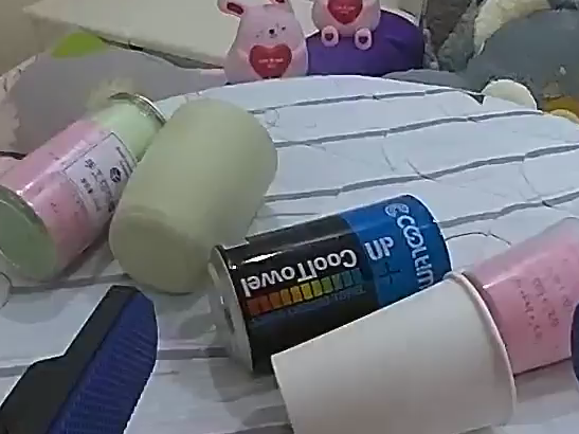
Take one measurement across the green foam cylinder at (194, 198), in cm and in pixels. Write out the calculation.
Actual size ≈ 7.1 cm
Endpoints: (136, 170), (248, 225)
Size in pixels = sqrt((248 - 136)^2 + (225 - 170)^2) = 125 px
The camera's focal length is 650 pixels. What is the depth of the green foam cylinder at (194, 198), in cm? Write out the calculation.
Distance from the camera = focal length * actual size / size in pixels = 650 * 7.1 / 125 = 36.9 cm
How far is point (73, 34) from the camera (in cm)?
144.5
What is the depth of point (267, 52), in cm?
86.5
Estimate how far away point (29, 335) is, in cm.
30.9
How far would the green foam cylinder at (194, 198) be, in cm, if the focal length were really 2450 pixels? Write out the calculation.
Distance from the camera = focal length * actual size / size in pixels = 2450 * 7.1 / 125 = 139.2 cm
